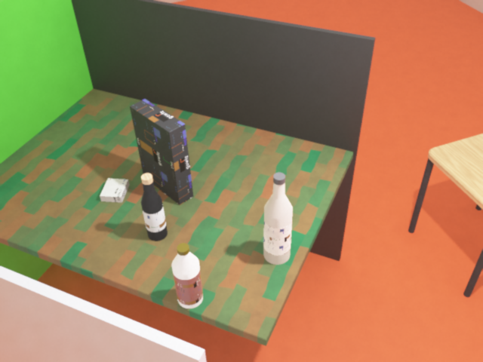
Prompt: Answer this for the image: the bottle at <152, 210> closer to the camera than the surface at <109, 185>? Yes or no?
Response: Yes

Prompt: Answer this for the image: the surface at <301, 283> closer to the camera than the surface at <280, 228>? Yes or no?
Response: No

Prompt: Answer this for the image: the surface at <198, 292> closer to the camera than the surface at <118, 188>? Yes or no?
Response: Yes

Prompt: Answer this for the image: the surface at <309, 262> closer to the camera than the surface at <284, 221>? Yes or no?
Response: No

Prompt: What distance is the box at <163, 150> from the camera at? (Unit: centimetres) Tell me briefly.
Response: 155 cm, roughly.

